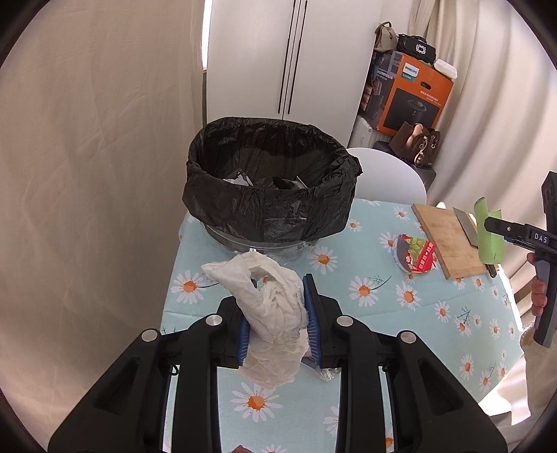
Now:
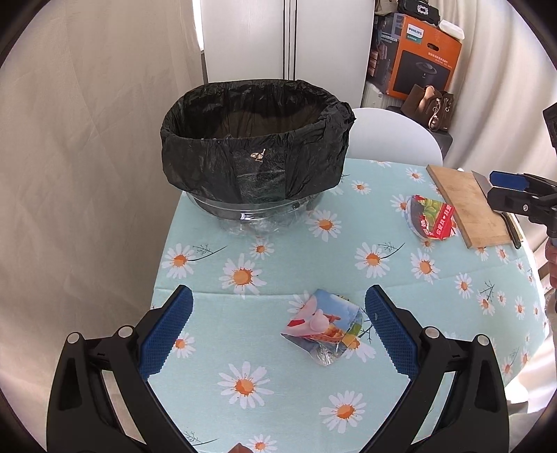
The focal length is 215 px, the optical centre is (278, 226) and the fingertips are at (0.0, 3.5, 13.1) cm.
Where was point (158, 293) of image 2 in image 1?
[169, 317]
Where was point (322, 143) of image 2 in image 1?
[338, 197]
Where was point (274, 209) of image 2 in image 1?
[287, 247]
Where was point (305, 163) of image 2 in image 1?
[322, 213]
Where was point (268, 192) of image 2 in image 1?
[288, 235]
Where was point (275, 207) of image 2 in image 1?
[289, 246]
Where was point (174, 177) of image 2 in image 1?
[198, 210]
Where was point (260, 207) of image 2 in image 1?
[277, 246]
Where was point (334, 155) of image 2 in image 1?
[344, 205]
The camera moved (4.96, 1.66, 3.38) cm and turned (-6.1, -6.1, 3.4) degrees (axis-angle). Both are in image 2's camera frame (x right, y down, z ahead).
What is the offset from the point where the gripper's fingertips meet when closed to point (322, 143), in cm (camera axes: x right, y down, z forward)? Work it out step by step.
In image 1: (338, 197)
Lens distortion: small
With the camera's turn undone = (338, 197) rotated by (6.1, 6.1, -3.4) degrees = (362, 167)
Parallax in x = 362 - 322 = 40 px
Pixels from centre = 362 - 278 = 84 px
Depth = (focal length * move right - pixels from centre * move ahead) / parallax = (215 * 4.96 - 84 * 3.38) / 40 = (1066.4 - 283.92) / 40 = 782.48 / 40 = 19.6 cm
Right of the camera ~ 4.3 cm
Down from the camera ~ -8.1 cm
Offset = (right, down, depth) - fingertips = (4.3, -8.1, 19.6) - (0.0, 3.5, 13.1) = (4.3, -11.6, 6.5) cm
Between the fingers? no
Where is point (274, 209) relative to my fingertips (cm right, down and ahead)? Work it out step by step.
In image 1: (287, 247)
Lens distortion: small
With the camera's turn undone = (287, 247) rotated by (6.1, 6.1, -3.4) degrees = (311, 223)
Parallax in x = 311 - 274 = 37 px
Pixels from centre = 311 - 278 = 33 px
Depth = (focal length * move right - pixels from centre * move ahead) / parallax = (215 * 4.96 - 33 * 3.38) / 37 = (1066.4 - 111.54) / 37 = 954.86 / 37 = 25.8 cm
Right of the camera = (x - centre x) * depth / focal length = (274 - 278) * 25.8 / 215 = -0.5 cm
Down from the camera = (y - centre y) * depth / focal length = (209 - 226) * 25.8 / 215 = -2.0 cm
Offset = (right, down, depth) - fingertips = (-0.5, -2.0, 25.8) - (0.0, 3.5, 13.1) = (-0.5, -5.5, 12.7) cm
Between the fingers? no
